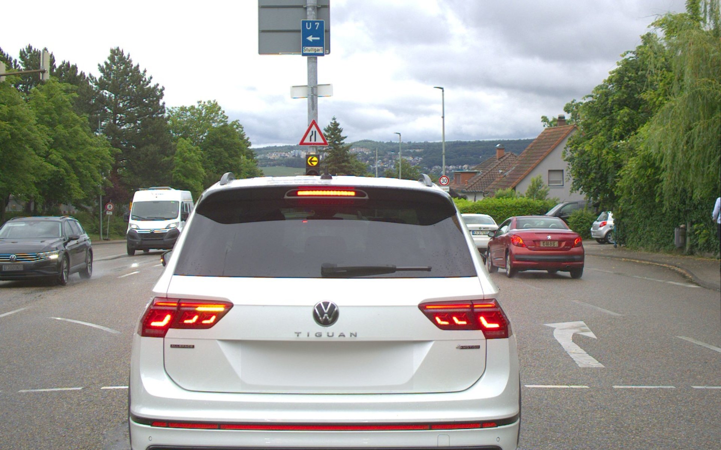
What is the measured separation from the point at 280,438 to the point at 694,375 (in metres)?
7.42

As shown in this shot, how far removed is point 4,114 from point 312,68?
32102mm

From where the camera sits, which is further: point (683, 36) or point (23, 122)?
point (23, 122)

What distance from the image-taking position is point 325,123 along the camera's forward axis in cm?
3549

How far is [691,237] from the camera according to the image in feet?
133

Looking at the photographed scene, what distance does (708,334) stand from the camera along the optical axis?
51.9 ft

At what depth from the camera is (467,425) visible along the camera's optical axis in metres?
5.35

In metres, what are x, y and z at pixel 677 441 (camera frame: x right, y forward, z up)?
(2.13, 8.59, -1.47)

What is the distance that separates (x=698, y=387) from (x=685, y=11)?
31.0 metres

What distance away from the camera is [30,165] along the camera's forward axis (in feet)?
224

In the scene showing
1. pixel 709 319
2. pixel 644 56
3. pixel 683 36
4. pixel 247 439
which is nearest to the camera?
pixel 247 439

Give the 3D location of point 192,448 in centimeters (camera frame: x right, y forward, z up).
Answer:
(-69, 538, -95)

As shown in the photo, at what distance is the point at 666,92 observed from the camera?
41.1 metres

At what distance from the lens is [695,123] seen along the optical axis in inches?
1312

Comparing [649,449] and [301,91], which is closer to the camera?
[649,449]

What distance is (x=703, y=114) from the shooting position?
3350 cm

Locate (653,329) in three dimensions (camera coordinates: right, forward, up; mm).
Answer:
(3758, 16378, -1374)

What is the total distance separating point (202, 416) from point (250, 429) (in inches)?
8.6

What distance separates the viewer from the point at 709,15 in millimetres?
40176

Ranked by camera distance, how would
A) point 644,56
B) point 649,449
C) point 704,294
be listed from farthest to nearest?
point 644,56, point 704,294, point 649,449

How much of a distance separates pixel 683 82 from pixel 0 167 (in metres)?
39.2

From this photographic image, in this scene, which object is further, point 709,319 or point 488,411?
point 709,319

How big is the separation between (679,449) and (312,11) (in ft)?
93.5
